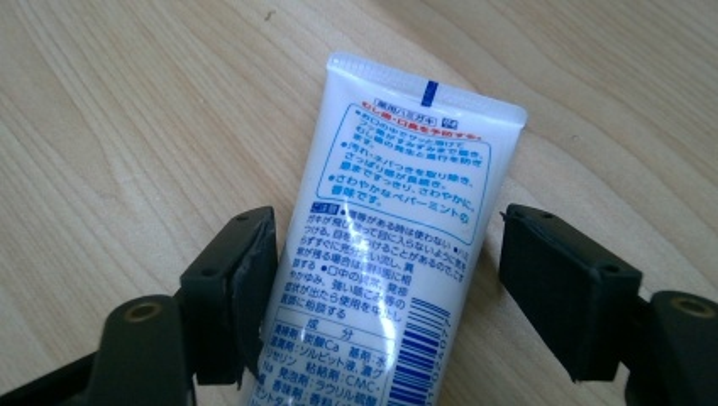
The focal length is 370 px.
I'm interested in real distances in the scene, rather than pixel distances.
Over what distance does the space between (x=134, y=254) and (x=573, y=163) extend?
5.36 inches

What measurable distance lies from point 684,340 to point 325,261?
0.06m

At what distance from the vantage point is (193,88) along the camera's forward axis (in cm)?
11.8

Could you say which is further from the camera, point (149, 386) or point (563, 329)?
point (563, 329)

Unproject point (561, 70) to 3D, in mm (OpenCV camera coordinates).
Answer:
(68, -45, 122)

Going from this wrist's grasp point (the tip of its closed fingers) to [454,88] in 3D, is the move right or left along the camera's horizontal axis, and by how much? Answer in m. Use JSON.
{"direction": "right", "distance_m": 0.020}

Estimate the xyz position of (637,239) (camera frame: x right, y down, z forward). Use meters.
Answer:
(0.085, 0.011, 0.110)

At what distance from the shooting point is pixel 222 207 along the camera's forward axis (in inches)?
4.34

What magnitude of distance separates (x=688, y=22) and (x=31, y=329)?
0.23 meters

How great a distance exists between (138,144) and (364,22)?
3.29 inches

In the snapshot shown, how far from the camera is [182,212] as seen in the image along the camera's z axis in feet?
0.36

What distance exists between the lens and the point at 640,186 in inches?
4.48

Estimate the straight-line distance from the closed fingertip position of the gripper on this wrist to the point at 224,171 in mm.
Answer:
53

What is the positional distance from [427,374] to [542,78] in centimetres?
10.1

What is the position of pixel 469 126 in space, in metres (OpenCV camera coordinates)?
(0.032, -0.022, 0.104)

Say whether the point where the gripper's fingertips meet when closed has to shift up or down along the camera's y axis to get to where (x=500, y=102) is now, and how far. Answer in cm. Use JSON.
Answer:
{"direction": "up", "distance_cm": 3.9}

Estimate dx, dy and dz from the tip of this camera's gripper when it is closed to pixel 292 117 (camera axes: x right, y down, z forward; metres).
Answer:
(-0.030, -0.036, 0.004)

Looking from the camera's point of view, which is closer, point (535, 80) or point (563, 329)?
point (563, 329)

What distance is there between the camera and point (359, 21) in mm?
124

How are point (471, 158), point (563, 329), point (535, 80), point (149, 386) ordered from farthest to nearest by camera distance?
1. point (535, 80)
2. point (471, 158)
3. point (563, 329)
4. point (149, 386)

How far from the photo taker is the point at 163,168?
11.2 cm

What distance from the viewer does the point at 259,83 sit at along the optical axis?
119 mm

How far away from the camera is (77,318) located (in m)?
0.10

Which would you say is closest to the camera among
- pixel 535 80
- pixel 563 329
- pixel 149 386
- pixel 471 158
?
pixel 149 386

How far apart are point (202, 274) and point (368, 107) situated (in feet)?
0.21

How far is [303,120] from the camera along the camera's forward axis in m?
0.12

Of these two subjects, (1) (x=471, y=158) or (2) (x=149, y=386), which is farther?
(1) (x=471, y=158)
